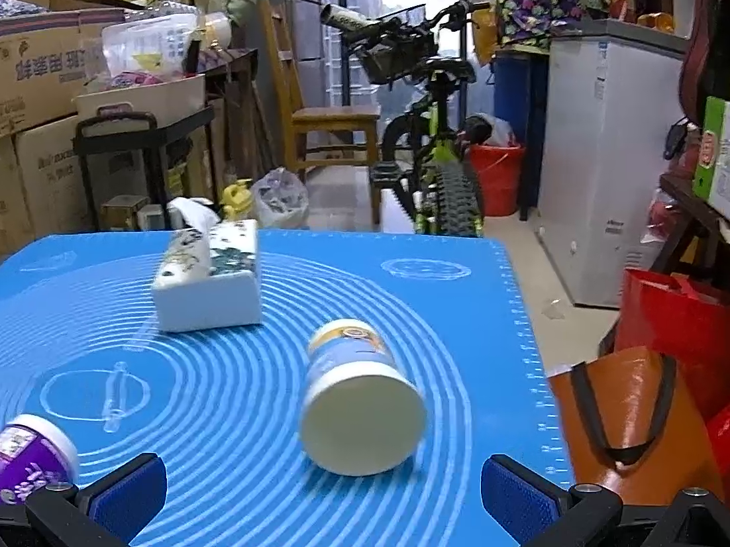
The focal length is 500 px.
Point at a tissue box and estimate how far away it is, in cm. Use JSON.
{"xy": [205, 284], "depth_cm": 38.7}
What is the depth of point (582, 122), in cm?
116.8
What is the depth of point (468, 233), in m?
0.649
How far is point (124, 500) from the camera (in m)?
0.103
